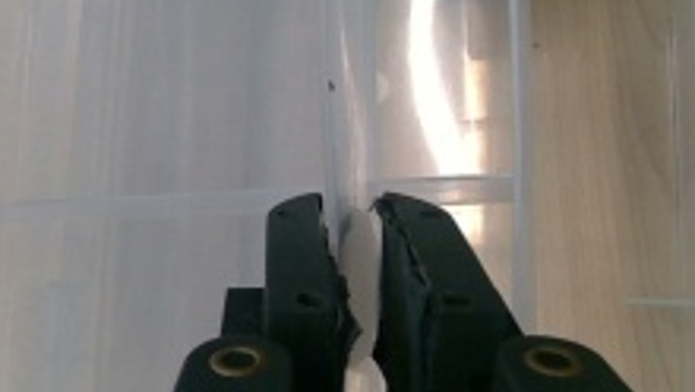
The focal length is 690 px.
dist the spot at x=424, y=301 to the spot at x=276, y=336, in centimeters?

It's about 1.8cm.

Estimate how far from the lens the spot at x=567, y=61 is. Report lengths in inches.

Roughly 10.7in from the viewpoint.

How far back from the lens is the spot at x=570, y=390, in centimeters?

The spot at x=570, y=390 sits about 7.0cm away.

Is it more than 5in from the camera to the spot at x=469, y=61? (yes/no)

yes

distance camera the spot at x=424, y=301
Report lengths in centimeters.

It's 8.3cm away.

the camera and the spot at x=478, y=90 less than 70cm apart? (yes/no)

yes

